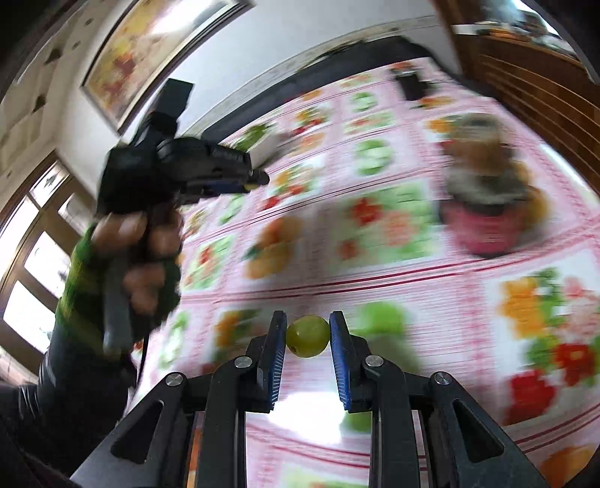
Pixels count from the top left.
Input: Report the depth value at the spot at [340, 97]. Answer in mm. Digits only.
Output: 434
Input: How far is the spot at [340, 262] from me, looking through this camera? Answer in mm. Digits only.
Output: 195
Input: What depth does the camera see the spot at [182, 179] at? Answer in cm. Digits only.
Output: 14.2
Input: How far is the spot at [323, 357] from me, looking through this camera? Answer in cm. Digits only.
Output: 14.7
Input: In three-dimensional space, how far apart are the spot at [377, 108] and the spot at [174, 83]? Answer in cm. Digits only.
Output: 36.9
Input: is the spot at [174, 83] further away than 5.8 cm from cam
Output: yes
